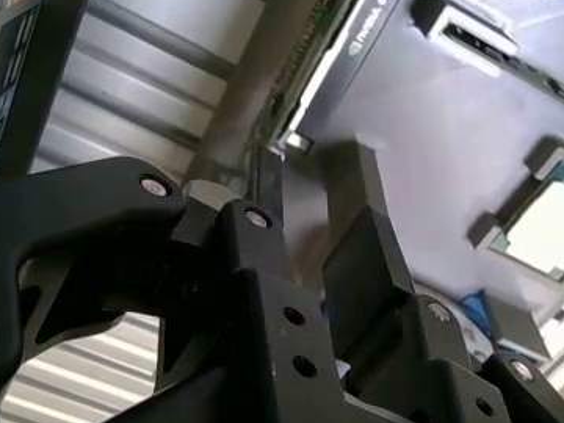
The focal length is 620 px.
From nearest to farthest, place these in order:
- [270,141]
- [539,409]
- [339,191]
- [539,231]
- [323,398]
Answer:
[323,398] < [539,409] < [270,141] < [339,191] < [539,231]

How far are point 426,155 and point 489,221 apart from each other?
0.164 feet

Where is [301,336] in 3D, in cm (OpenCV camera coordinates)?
(0.3, 1.7, 8.5)

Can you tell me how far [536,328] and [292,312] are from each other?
278 millimetres

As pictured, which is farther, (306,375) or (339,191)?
(339,191)

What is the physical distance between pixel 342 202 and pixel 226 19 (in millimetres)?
93

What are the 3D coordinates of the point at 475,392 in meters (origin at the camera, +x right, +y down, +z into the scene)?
(0.029, 0.027, 0.092)

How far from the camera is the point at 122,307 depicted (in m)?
0.10

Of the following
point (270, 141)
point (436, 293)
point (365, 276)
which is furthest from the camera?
point (436, 293)

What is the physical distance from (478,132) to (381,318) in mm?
186

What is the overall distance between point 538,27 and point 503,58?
0.03 metres

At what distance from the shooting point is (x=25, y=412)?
0.40m

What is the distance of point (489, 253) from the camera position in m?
0.32

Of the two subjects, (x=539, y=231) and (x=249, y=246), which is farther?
(x=539, y=231)

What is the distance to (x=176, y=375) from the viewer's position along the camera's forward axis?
99 millimetres

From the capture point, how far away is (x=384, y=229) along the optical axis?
14.5cm

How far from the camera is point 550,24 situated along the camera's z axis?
0.26 m

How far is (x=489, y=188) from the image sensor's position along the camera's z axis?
0.30 meters

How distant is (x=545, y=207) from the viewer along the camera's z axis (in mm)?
289

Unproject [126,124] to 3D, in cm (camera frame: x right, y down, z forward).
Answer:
(-7.3, -4.1, 29.4)

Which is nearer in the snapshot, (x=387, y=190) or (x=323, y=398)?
(x=323, y=398)

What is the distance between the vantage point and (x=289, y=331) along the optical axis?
0.08 meters

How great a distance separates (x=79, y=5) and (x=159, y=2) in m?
0.03
